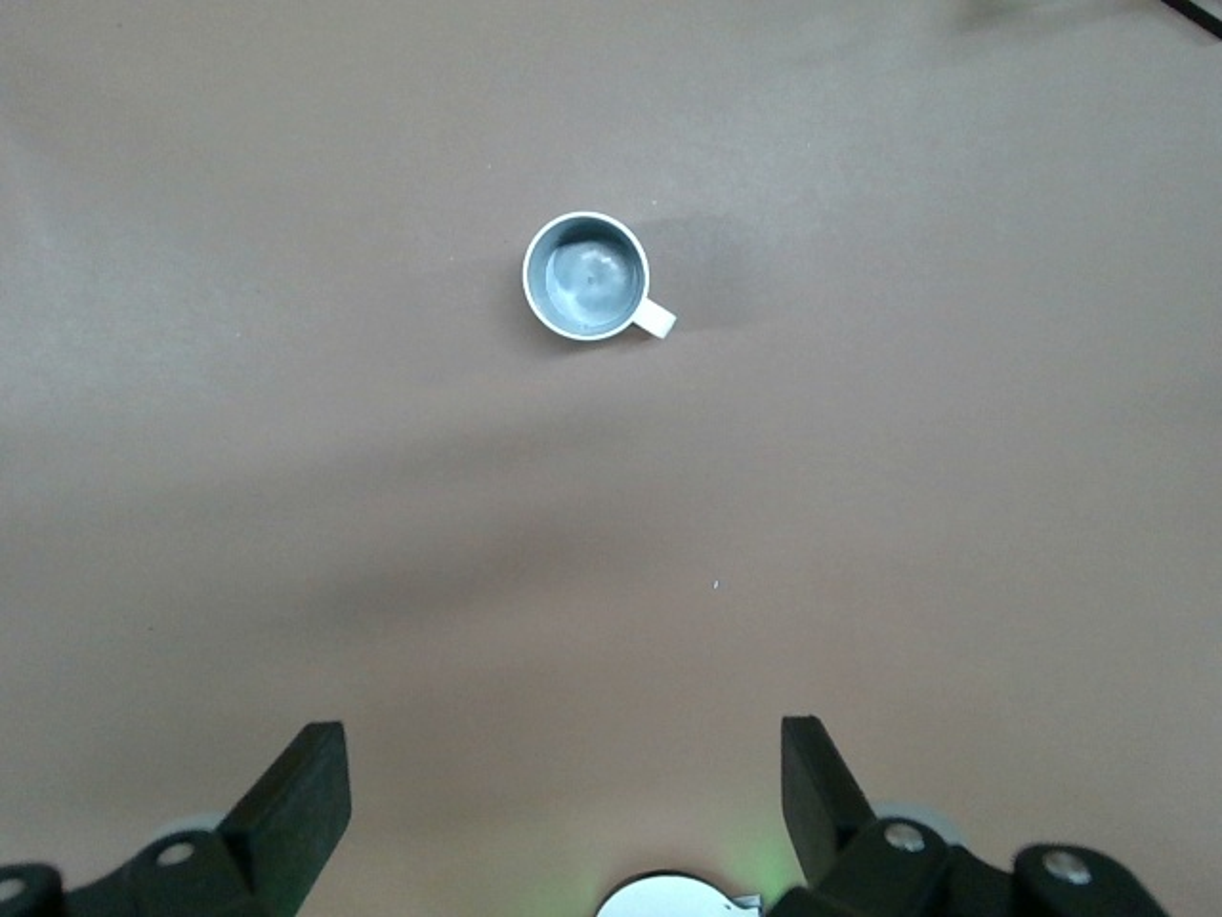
the cup at (583, 266) width estimate = 0.09 meters
the cup at (583, 266) distance from viewpoint = 0.56 meters
